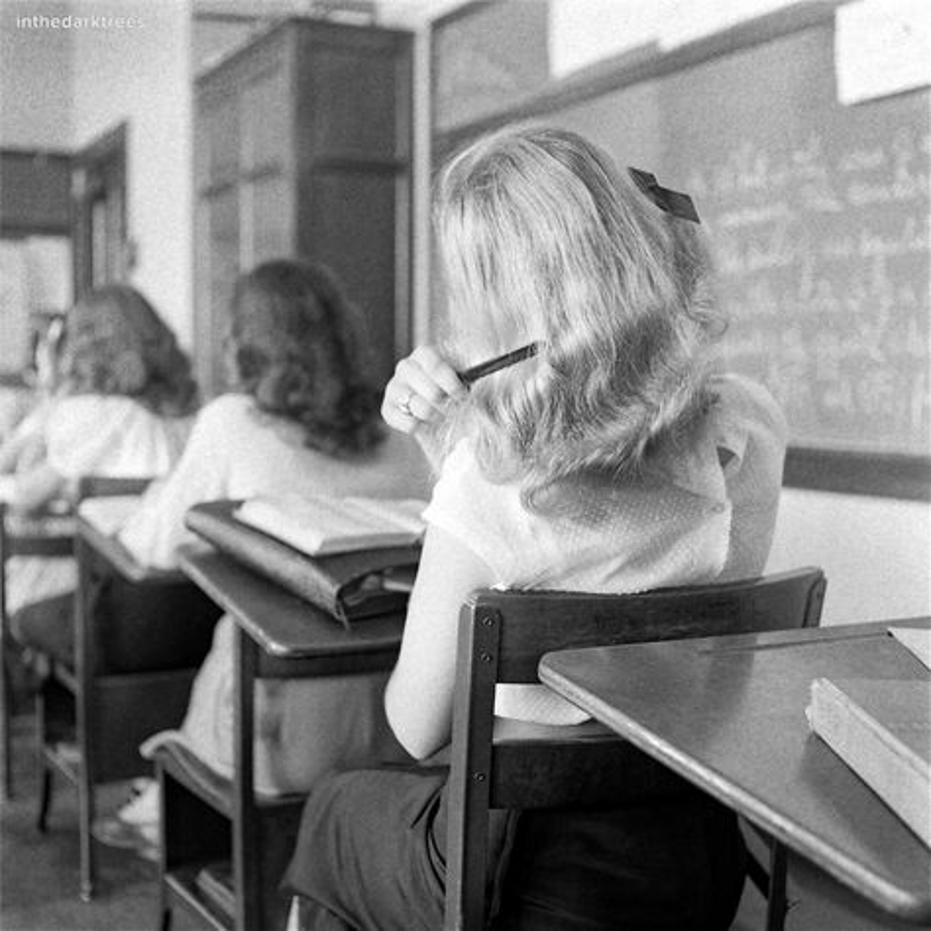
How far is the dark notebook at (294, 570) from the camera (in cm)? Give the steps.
Edge pixels: (185, 526), (414, 576)
True size ≈ 24.7 cm
Size in the image = √((414 − 185)² + (576 − 526)²) = 234 px
Focal length ≈ 1320 px
Depth = focal length × true size / size in the image = 1320 × 24.7 / 234 = 139.3 cm
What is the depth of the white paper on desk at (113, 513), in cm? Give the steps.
Edge pixels: (78, 508), (137, 508)
True size ≈ 10.0 cm
Size in the image = 137 − 78 = 59 px
Depth = focal length × true size / size in the image = 1320 × 10.0 / 59 = 223.7 cm
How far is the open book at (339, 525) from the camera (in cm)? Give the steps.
Edge pixels: (234, 518), (423, 525)
True size ≈ 21.4 cm
Size in the image = √((423 − 234)² + (525 − 518)²) = 189 px
Depth = focal length × true size / size in the image = 1320 × 21.4 / 189 = 149.5 cm
